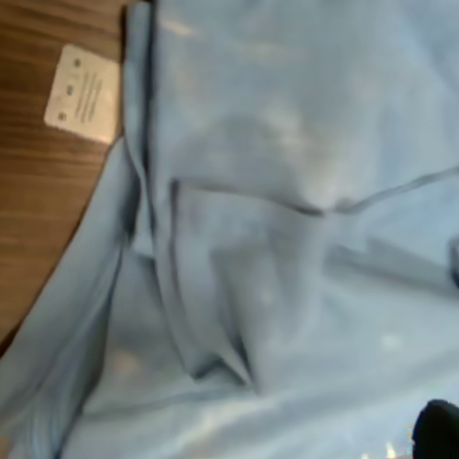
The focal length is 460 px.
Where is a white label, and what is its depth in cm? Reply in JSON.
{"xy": [83, 87], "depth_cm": 15.0}
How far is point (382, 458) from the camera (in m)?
0.24
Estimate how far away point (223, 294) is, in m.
0.16
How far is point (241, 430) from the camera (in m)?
0.20
